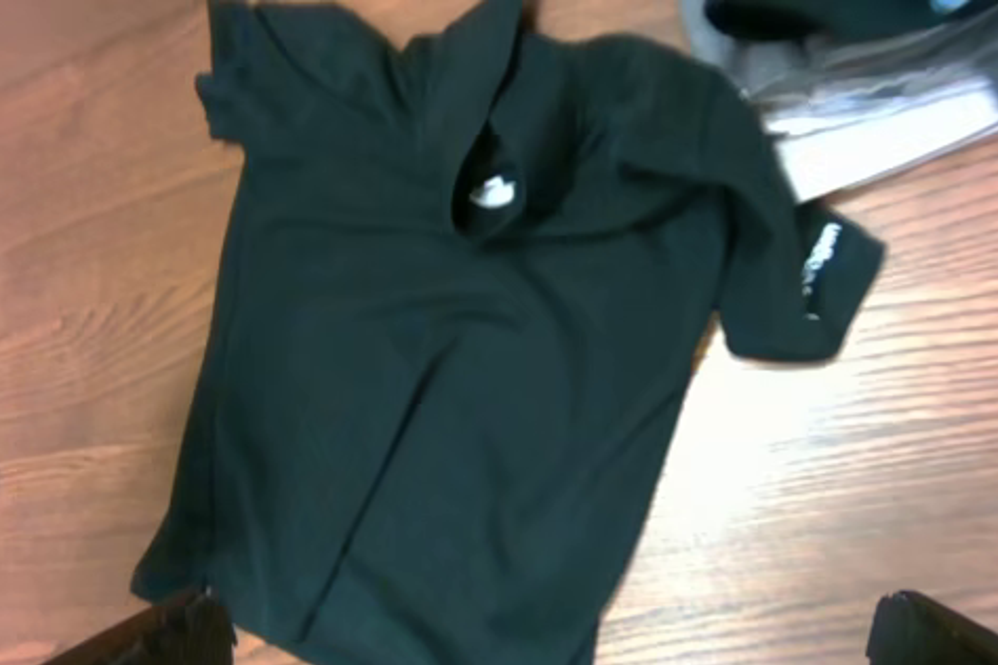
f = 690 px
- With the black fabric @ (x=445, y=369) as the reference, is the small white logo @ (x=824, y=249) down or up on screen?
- Up
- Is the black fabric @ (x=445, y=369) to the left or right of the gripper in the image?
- Left
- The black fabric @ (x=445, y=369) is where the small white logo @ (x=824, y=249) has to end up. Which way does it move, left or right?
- Left
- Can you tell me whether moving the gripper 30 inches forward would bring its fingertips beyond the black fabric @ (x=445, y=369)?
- Yes
